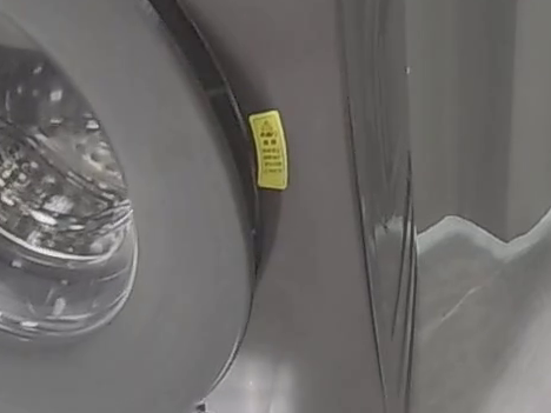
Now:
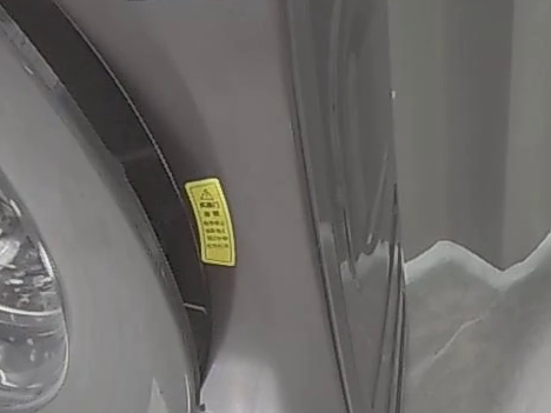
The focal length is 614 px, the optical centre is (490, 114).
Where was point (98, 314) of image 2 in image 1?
[170, 229]
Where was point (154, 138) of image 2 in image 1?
[227, 79]
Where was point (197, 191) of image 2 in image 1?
[260, 122]
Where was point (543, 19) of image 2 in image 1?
[544, 4]
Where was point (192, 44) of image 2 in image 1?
out of view
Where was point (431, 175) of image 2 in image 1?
[439, 151]
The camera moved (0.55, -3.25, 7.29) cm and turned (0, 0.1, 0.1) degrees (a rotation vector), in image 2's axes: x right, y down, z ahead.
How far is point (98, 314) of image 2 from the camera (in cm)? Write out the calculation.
Same point in image 1: (170, 229)
Lens distortion: too large to triangulate
Estimated depth ≈ 27.8 cm
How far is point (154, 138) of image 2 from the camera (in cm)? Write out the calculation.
Same point in image 1: (227, 79)
Lens distortion: too large to triangulate
Estimated depth ≈ 28.0 cm
